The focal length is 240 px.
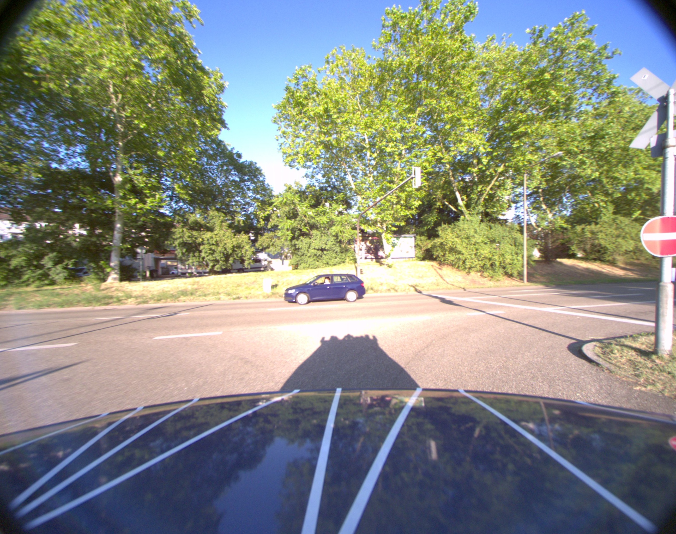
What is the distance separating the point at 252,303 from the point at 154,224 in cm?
1603

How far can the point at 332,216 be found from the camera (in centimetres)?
2246

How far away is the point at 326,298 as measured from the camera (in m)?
11.6

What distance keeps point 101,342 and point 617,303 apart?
18955 mm

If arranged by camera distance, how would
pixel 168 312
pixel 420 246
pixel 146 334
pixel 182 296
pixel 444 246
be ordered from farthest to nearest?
1. pixel 420 246
2. pixel 444 246
3. pixel 182 296
4. pixel 168 312
5. pixel 146 334

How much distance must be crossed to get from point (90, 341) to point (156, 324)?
210 cm

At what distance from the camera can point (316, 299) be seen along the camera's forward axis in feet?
37.6

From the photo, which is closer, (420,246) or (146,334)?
(146,334)

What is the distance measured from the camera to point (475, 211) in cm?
2360

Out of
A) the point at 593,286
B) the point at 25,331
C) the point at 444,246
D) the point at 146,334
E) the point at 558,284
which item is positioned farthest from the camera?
the point at 444,246

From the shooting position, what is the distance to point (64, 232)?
17.5 metres

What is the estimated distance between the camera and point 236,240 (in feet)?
72.6

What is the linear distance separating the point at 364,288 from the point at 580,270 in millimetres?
28293

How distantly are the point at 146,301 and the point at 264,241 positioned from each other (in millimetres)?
16346

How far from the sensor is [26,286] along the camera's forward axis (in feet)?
64.7

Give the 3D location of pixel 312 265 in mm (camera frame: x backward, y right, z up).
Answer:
(-25092, -2849, 499)

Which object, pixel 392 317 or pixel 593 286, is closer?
pixel 392 317

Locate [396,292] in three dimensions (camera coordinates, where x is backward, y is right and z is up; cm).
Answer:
(-1577, 379, -153)

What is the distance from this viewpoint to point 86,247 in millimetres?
20941

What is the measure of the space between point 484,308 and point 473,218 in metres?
17.1

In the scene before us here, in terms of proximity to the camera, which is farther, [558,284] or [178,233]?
[558,284]

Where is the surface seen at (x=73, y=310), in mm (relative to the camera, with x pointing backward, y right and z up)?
(-11365, -12704, -1944)

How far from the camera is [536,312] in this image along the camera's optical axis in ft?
28.6
